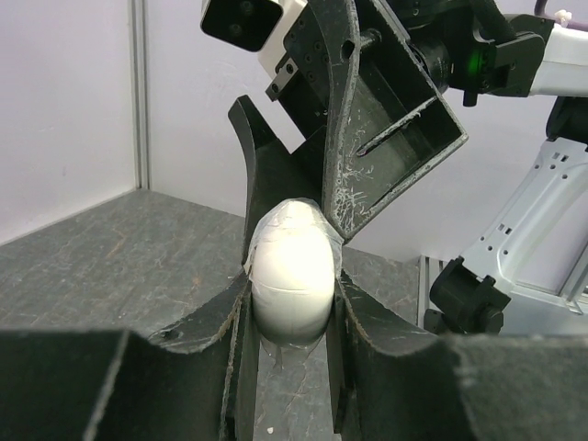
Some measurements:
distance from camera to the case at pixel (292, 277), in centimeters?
10.4 cm
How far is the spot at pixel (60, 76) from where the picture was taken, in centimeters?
67.0 cm
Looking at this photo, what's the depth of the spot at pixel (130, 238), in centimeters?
69.5 cm
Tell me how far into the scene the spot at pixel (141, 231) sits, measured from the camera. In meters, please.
0.723 m
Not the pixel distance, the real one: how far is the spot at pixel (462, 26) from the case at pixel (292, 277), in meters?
0.241 m
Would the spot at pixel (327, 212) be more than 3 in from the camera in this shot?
yep
